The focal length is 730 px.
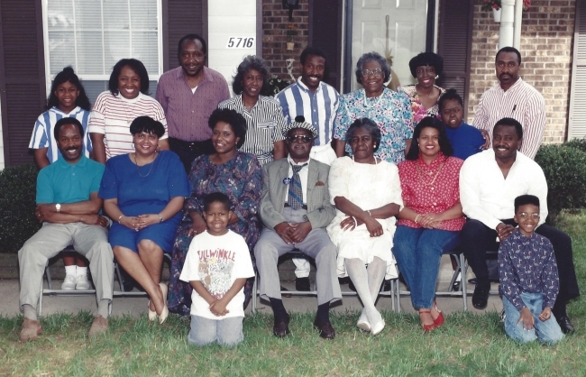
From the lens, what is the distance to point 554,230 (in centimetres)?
496

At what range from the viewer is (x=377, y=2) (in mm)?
8820

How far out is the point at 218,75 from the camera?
584 cm

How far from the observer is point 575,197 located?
7598mm

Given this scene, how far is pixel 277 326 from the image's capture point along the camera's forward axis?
4.75 meters

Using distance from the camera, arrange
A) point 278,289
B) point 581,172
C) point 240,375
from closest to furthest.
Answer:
point 240,375 → point 278,289 → point 581,172

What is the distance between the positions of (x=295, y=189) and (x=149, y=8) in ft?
8.73

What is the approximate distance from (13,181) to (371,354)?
3.63m

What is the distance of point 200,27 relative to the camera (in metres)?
6.64

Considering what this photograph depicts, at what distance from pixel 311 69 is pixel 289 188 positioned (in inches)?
38.3

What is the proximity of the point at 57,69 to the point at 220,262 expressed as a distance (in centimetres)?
331

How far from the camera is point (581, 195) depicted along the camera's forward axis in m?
7.63

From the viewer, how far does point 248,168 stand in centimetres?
519

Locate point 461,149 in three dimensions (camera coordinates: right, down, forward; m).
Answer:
(1.29, -0.30, 5.58)

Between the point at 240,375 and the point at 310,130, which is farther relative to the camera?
the point at 310,130

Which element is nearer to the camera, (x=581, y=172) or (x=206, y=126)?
(x=206, y=126)

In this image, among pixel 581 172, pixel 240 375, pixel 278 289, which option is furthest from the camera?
pixel 581 172

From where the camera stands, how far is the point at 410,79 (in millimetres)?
9016

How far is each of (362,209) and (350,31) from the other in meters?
4.00

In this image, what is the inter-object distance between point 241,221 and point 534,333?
2067mm

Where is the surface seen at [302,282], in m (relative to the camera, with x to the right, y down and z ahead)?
(0.08, 0.75, 5.76)

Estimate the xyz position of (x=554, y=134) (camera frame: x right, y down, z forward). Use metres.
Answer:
(3.35, -0.69, 9.30)

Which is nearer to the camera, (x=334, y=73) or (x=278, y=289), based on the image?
(x=278, y=289)
